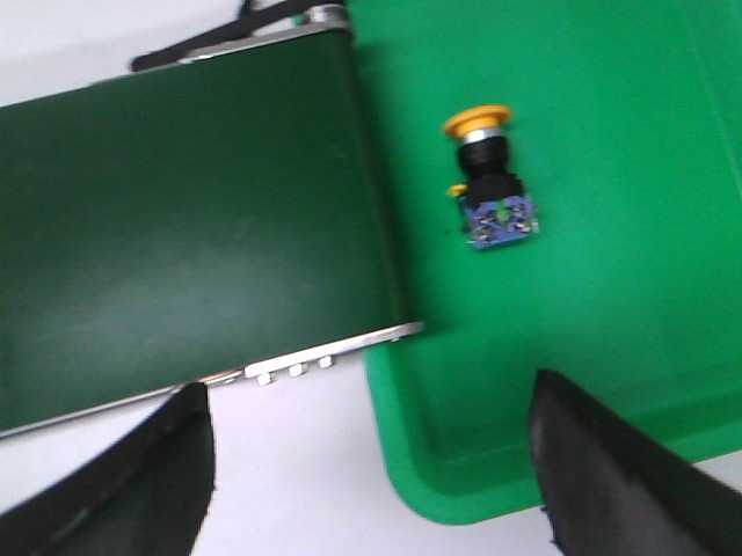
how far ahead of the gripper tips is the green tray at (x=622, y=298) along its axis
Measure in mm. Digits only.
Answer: 199
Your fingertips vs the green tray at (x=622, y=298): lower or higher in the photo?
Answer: lower
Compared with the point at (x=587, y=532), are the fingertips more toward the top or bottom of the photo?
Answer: top
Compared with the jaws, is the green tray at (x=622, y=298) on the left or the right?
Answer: right
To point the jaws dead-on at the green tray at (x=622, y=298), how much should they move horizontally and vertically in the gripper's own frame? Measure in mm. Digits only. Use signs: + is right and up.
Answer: (139, -60)
